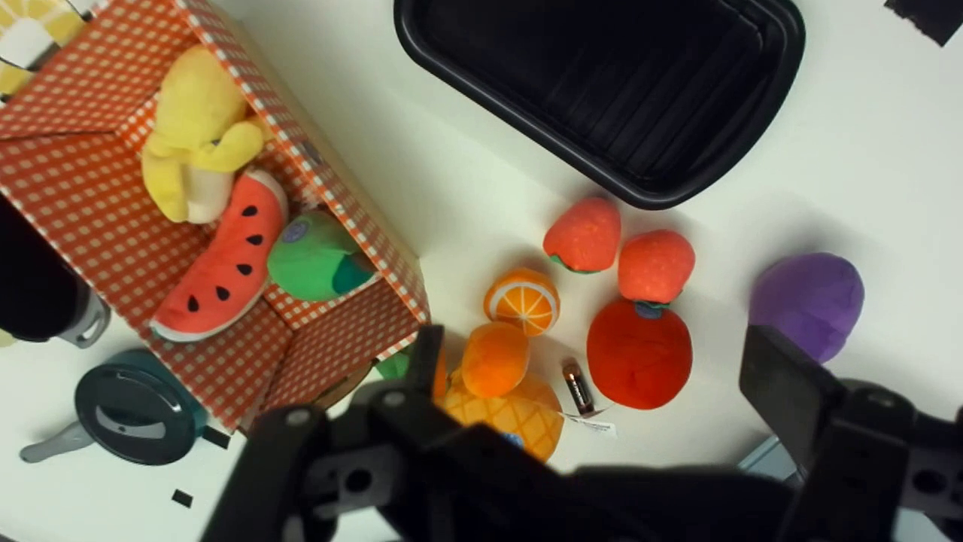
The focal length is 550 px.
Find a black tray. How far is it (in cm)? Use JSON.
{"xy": [643, 83], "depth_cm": 38.4}
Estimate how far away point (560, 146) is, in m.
0.38
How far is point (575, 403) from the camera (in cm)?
49.4
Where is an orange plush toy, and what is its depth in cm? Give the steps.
Position in the image: (657, 260)
Opposite edges: (627, 298), (681, 235)
Size in pixels = sqrt((681 - 627)**2 + (298 - 235)**2) = 83 px
Physical size ~ 5.9 cm
Depth = focal length * physical size / size in pixels = 550 * 5.9 / 83 = 39.1 cm
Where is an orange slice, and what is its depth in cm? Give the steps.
Position in the image: (523, 303)
Opposite edges: (492, 286), (558, 315)
Size in pixels = sqrt((558 - 492)**2 + (315 - 286)**2) = 72 px
Physical size ~ 5.5 cm
Depth = focal length * physical size / size in pixels = 550 * 5.5 / 72 = 42.0 cm
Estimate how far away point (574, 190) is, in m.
0.42
